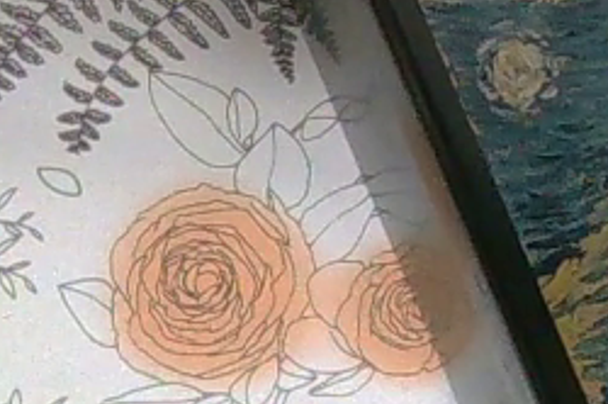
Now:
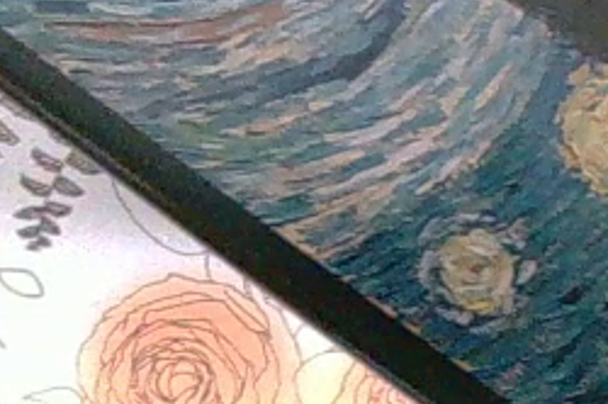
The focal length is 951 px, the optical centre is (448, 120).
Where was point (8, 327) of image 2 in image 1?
[46, 221]
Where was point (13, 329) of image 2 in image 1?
[51, 223]
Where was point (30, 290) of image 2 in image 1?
[69, 189]
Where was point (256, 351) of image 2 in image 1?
[275, 256]
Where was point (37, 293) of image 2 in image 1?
[75, 192]
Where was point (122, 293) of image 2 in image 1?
[156, 197]
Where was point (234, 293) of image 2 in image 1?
[258, 204]
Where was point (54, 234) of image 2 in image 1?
[94, 139]
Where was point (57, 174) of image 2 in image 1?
[98, 84]
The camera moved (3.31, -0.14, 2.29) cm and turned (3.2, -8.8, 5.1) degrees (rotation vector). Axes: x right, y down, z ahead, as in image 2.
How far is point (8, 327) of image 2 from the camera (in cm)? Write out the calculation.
Same point in image 1: (46, 221)
Lens distortion: small
With the camera's turn undone = (46, 221) rotated by (-3.2, 8.8, -5.1) degrees = (218, 296)
Shift in x = 218 - 8 = 210 px
Pixels from centre = 218 - 448 = -230 px
Depth = (focal length · move right - pixels from centre · move ahead) / shift = (951 · 3.31 - (-230) · 2.29) / 210 = (3147.81 - (-526.7)) / 210 = 3674.51 / 210 = 17.5 cm
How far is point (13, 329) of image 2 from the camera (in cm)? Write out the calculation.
Same point in image 1: (51, 223)
Lens distortion: small
With the camera's turn undone = (51, 223) rotated by (-3.2, 8.8, -5.1) degrees = (223, 298)
Shift in x = 223 - 13 = 210 px
Pixels from centre = 223 - 448 = -225 px
Depth = (focal length · move right - pixels from centre · move ahead) / shift = (951 · 3.31 - (-225) · 2.29) / 210 = (3147.81 - (-515.25)) / 210 = 3663.06 / 210 = 17.4 cm
